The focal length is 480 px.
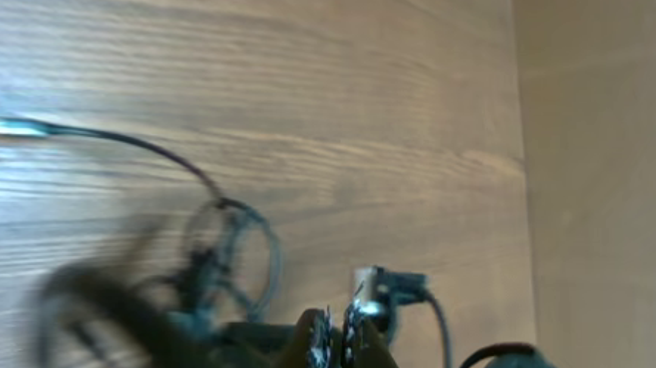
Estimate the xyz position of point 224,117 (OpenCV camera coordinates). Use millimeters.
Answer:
(-92, -60, 429)

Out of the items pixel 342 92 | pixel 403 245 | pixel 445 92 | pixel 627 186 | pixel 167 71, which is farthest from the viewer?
pixel 627 186

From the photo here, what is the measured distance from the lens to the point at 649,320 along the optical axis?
0.79 meters

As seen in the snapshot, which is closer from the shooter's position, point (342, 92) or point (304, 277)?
point (304, 277)

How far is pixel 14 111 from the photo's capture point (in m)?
0.31

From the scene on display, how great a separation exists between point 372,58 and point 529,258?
21.59 inches

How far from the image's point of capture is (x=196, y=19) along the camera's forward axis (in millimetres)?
412

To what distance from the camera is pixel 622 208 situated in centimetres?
80.8

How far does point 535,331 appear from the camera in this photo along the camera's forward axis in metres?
0.91

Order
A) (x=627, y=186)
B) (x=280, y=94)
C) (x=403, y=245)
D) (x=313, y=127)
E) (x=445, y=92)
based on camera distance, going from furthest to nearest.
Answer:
(x=627, y=186) → (x=445, y=92) → (x=403, y=245) → (x=313, y=127) → (x=280, y=94)

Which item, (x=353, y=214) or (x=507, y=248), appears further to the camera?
(x=507, y=248)

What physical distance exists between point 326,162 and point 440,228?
0.801 feet

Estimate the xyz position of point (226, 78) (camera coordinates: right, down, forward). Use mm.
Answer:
(-92, -96, 433)

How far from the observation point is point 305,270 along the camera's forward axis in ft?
1.61

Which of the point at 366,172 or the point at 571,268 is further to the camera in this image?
the point at 571,268

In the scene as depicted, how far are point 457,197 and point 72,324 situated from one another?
541 mm

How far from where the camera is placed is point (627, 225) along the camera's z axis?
805 mm

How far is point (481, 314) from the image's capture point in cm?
75.4

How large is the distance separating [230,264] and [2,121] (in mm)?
203

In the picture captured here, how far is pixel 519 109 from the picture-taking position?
3.016 feet

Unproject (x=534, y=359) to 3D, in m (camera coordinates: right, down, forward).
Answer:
(0.110, 0.094, 0.255)

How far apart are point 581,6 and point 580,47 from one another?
0.246 ft

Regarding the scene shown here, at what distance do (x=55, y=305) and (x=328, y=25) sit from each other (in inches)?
14.89
